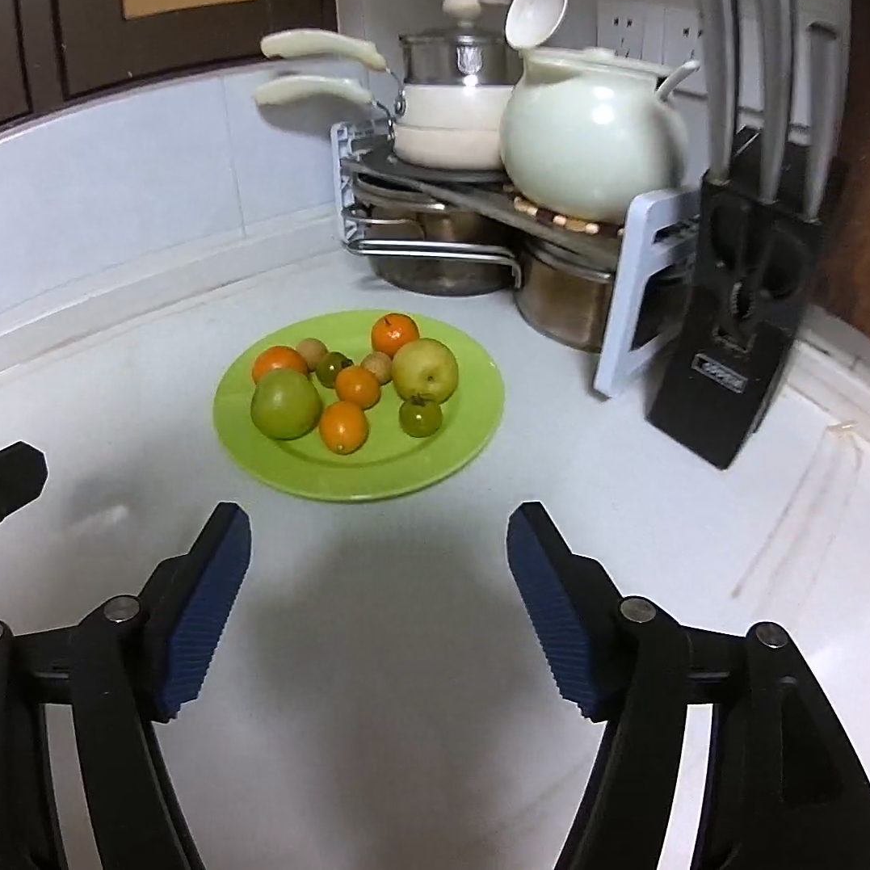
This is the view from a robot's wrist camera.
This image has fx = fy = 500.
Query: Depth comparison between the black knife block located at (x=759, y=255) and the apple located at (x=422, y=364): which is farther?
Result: apple
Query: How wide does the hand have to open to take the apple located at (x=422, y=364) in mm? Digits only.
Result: 48
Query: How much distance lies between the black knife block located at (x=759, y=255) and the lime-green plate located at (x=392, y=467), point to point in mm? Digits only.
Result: 263
